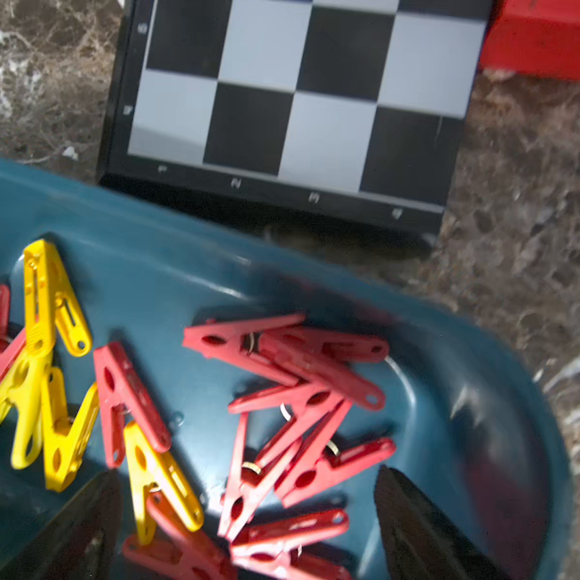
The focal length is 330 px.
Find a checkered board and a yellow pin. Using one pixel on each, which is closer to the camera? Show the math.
Checkered board: at (291, 103), depth ~ 12.9 cm
Yellow pin: at (65, 436), depth ~ 16.1 cm
Depths: 12.9 < 16.1
Closer to the camera: checkered board
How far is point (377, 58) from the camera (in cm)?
12.4
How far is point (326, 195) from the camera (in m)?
0.128
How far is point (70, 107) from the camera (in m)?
0.173
